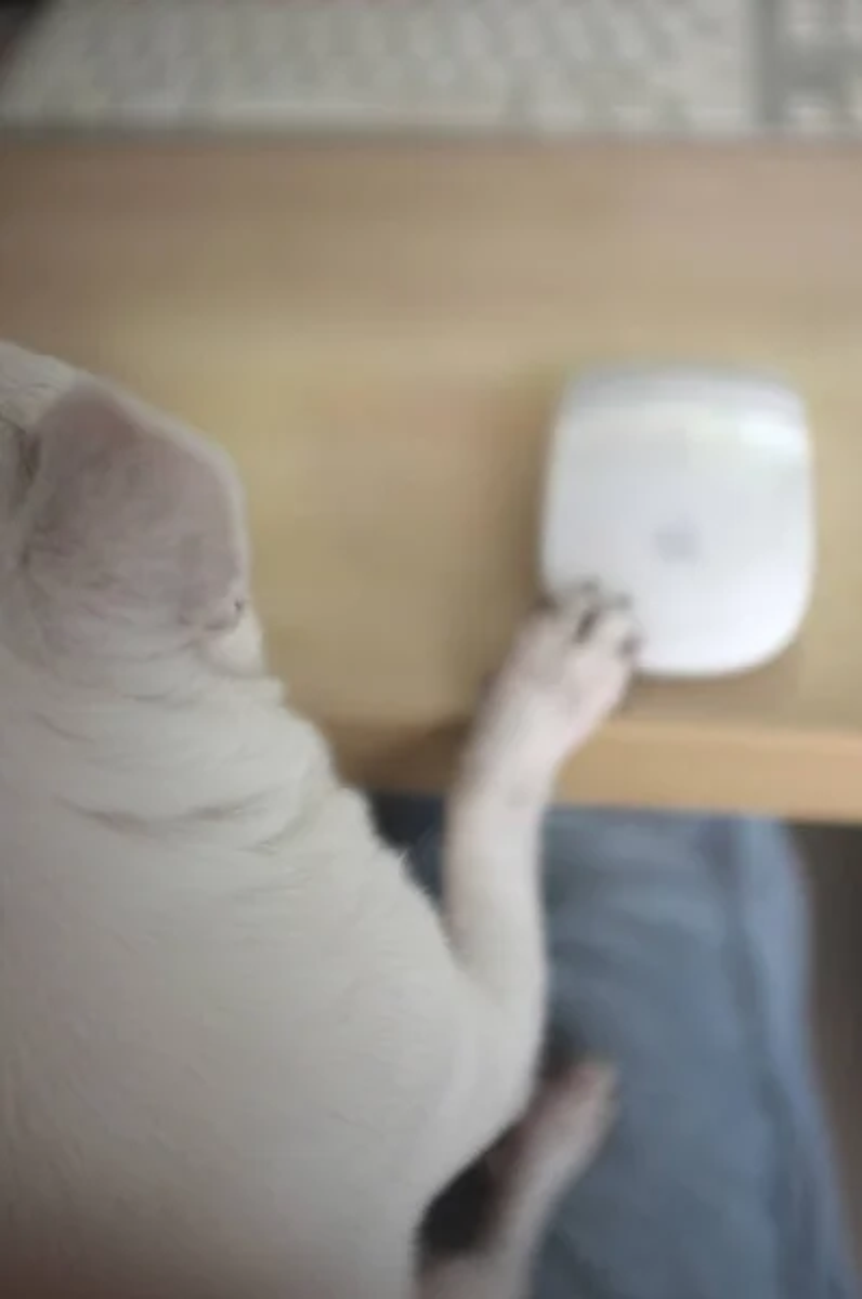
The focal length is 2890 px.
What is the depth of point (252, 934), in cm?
57.9
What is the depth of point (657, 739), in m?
0.61
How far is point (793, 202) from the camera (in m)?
0.73
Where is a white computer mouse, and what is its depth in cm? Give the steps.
Position in the image: (685, 512)
Edge pixels: (618, 371), (761, 663)
Apparent size = √((761 − 618)² + (663 − 371)²) = 325 px
Actual size ≈ 7.0 cm
Distance from the camera = focal length × actual size / apparent size = 2890 × 7.0 / 325 = 62.2 cm
